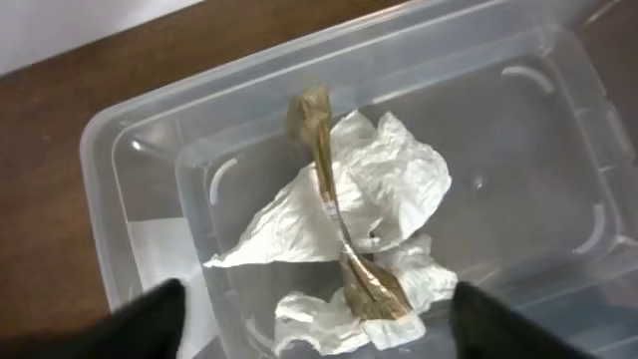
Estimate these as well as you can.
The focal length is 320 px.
From the viewpoint of this photo, the spot at pixel column 69, row 62 is 27.9 cm away.
The spot at pixel column 486, row 179 appears at a camera distance of 24.4 cm.
Of the spot at pixel column 209, row 314 and the spot at pixel column 22, row 156, the camera is farther from the spot at pixel column 22, row 156.
The spot at pixel column 449, row 113 lies at roughly 25.1 cm from the camera.
From the camera's viewpoint, the farther of the spot at pixel column 397, row 46 and the spot at pixel column 525, row 196 is the spot at pixel column 525, row 196.
Going straight from the spot at pixel column 397, row 46 to the spot at pixel column 525, row 196 covers 15.0 cm.
